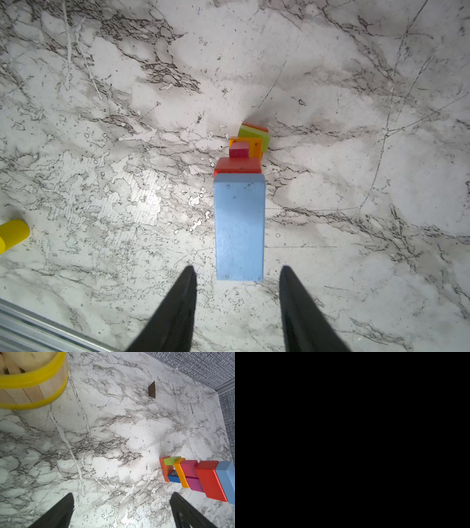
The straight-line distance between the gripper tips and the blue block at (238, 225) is 3.1 cm.
